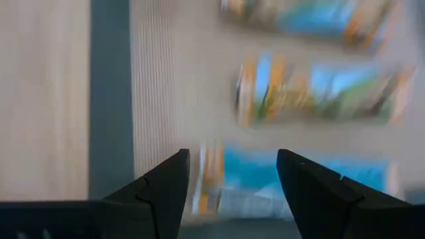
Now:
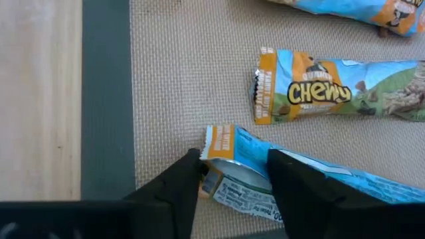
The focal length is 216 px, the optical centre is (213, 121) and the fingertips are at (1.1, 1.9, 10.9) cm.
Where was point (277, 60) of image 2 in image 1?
[256, 70]
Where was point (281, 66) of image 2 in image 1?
[260, 75]
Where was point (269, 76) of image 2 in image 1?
[250, 85]
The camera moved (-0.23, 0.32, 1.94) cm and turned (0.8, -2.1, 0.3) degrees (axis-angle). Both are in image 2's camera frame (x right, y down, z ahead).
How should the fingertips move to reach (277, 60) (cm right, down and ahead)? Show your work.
In image 1: (256, 70)
Lens distortion: small
With the camera's turn undone = (256, 70) rotated by (-0.8, 2.1, -0.3) degrees = (264, 73)
Shift in x = 264 − 277 = -13 px
Pixels from centre = 264 − 213 = 51 px
Depth = (focal length × move right − pixels from centre × move ahead) / shift = (216 × (-0.23) − 51 × 1.94) / (-13) = (-49.68 − 98.94) / (-13) = -148.62 / (-13) = 11.4 cm
Right of the camera = (x − centre x) × depth / focal length = (277 − 213) × 11.4 / 216 = 3.4 cm
Down from the camera = (y − centre y) × depth / focal length = (60 − 121) × 11.4 / 216 = -3.2 cm
Offset = (right, down, depth) − fingertips = (3.4, -3.2, 11.4) − (1.1, 1.9, 10.9) = (2.3, -5.1, 0.5) cm
Would closing now pinch that exact spot? no
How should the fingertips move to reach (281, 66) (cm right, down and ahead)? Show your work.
In image 1: (260, 75)
Lens distortion: small
With the camera's turn undone = (260, 75) rotated by (-0.8, 2.1, -0.3) degrees = (268, 77)
Shift in x = 268 − 281 = -13 px
Pixels from centre = 268 − 213 = 55 px
Depth = (focal length × move right − pixels from centre × move ahead) / shift = (216 × (-0.23) − 55 × 1.94) / (-13) = (-49.68 − 106.7) / (-13) = -156.38 / (-13) = 12.0 cm
Right of the camera = (x − centre x) × depth / focal length = (281 − 213) × 12.0 / 216 = 3.8 cm
Down from the camera = (y − centre y) × depth / focal length = (66 − 121) × 12.0 / 216 = -3.1 cm
Offset = (right, down, depth) − fingertips = (3.8, -3.1, 12.0) − (1.1, 1.9, 10.9) = (2.7, -5.0, 1.1) cm
Would closing now pinch that exact spot? no
